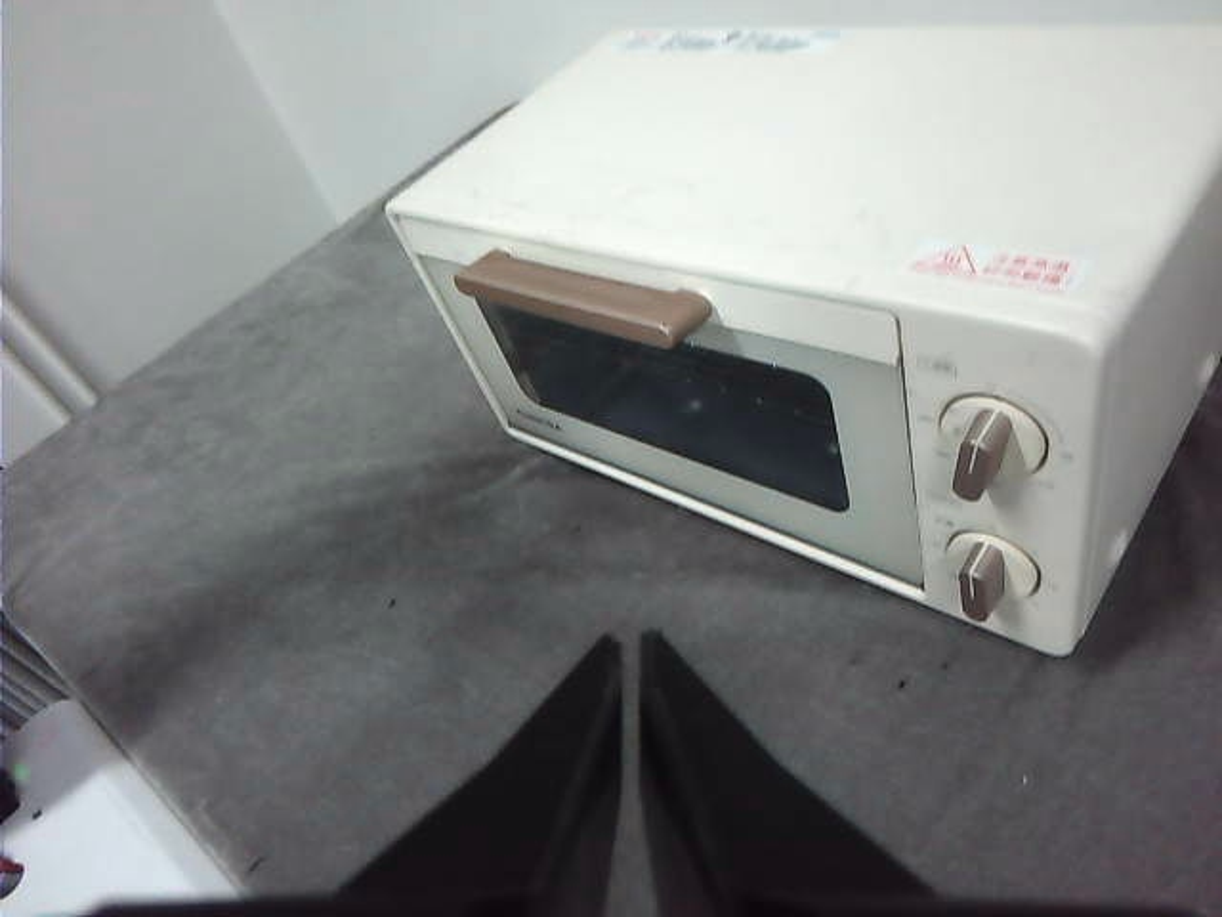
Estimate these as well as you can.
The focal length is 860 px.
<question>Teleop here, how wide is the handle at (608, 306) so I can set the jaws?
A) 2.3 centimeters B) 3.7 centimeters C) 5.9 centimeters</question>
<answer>A</answer>
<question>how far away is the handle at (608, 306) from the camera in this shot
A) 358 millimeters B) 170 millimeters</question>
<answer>A</answer>
